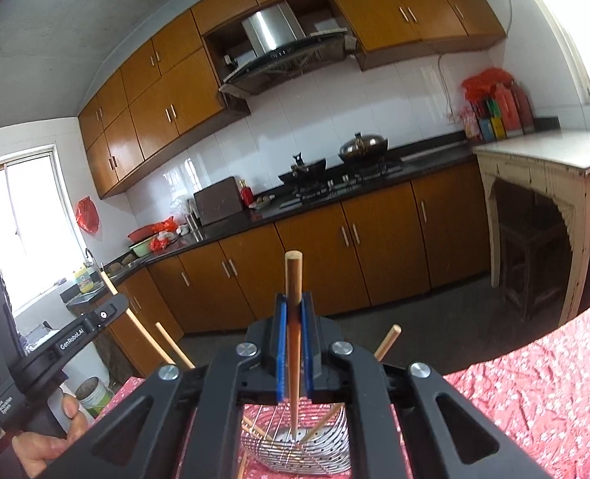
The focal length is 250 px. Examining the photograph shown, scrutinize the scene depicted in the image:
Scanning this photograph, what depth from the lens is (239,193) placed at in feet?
6.21

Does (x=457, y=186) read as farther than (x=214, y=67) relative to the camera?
No

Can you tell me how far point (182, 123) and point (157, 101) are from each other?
324 millimetres

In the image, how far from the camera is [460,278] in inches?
49.60

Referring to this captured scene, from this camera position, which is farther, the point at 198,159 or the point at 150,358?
the point at 198,159

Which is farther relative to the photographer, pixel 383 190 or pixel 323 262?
pixel 323 262

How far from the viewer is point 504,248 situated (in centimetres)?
93.1

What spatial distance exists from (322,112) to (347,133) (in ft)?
0.76

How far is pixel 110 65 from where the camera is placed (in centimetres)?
141.4

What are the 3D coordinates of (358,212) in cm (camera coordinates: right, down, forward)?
(32.0, -13.7, 124.7)

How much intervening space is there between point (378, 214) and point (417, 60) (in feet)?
4.09

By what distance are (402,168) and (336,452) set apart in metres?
1.36

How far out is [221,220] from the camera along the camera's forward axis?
76.18 inches

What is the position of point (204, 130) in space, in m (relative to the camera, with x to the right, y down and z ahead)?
(-0.658, -0.793, 1.629)

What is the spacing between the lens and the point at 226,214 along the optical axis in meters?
1.94

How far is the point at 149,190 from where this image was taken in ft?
7.06

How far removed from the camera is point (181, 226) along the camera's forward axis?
2.07 m

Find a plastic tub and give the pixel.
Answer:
(93, 398)
